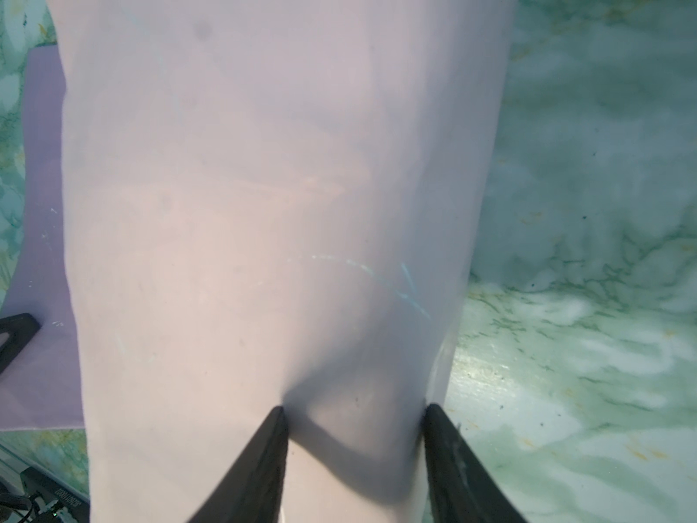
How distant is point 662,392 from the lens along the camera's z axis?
0.116 m

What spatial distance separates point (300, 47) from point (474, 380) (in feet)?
0.486

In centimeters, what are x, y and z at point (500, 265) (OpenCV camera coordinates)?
(6.8, 0.1, 12.9)

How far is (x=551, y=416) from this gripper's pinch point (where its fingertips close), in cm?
10.2

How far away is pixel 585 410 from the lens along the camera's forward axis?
0.421ft

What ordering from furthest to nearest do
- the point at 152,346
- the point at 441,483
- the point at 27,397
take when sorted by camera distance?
the point at 27,397
the point at 152,346
the point at 441,483

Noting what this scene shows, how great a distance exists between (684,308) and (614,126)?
0.230 ft

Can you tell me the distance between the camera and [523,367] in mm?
135

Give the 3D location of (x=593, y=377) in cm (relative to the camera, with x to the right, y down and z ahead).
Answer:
(10.6, 4.7, 12.4)

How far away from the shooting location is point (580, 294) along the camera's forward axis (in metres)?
0.119

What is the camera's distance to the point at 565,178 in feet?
0.370

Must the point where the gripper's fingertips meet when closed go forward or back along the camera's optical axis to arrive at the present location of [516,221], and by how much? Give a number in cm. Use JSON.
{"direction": "forward", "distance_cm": 2.7}

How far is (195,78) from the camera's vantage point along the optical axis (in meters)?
0.077

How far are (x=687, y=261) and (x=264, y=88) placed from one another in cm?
15.5

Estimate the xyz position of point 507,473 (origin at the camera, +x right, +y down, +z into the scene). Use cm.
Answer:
(8.1, 10.1, 14.9)

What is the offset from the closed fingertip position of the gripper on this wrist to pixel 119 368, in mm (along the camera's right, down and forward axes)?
(-82, -13, 10)

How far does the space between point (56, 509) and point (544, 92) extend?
59.8 centimetres

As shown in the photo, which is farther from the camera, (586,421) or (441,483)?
(586,421)

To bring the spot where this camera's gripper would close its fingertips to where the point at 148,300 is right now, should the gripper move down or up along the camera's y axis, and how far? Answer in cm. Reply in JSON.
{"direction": "up", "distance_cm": 3.7}

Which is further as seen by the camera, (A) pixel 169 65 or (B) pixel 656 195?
(B) pixel 656 195

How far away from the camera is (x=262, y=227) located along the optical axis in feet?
0.254

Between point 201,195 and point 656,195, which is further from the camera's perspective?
point 656,195

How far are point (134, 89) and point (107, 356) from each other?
8.4cm

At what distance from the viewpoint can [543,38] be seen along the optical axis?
0.106 metres

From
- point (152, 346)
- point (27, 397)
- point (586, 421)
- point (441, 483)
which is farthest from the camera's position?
point (27, 397)

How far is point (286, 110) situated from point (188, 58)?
0.104 feet

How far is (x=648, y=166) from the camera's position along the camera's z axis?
102 millimetres
